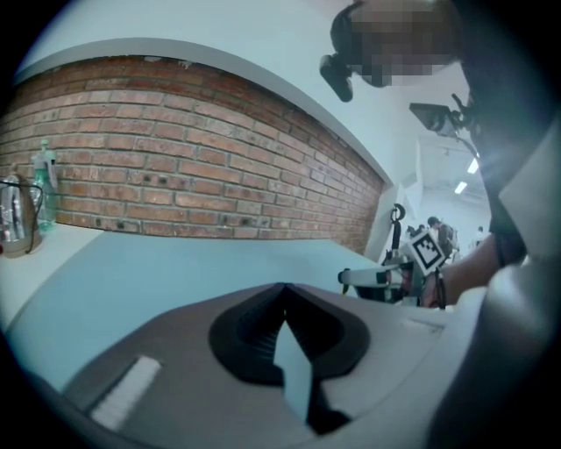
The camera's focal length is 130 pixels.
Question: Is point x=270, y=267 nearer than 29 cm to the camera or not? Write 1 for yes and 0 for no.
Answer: 0

